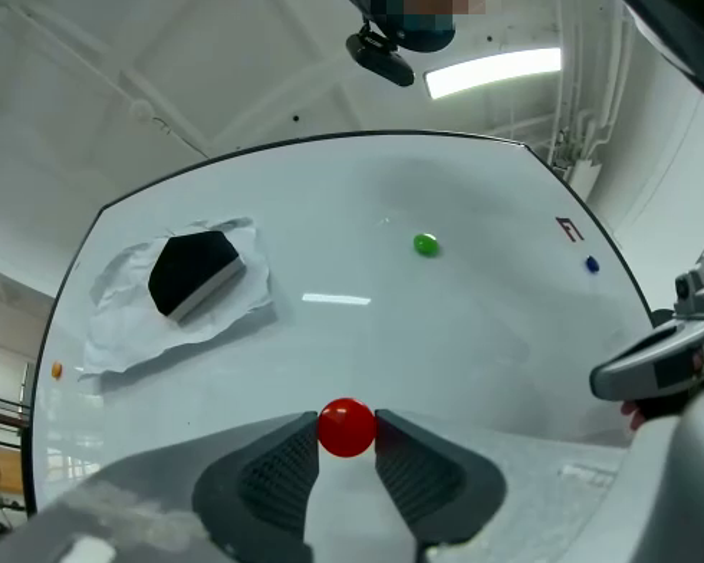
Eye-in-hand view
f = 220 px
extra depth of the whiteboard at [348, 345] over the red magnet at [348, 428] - 10 cm
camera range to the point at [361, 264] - 25 cm
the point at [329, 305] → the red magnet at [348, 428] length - 13 cm
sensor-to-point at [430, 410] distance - 17 cm
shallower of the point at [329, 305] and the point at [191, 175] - The point at [329, 305]
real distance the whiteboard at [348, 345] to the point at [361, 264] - 9 cm
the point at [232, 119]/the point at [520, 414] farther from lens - The point at [232, 119]
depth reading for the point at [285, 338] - 20 cm
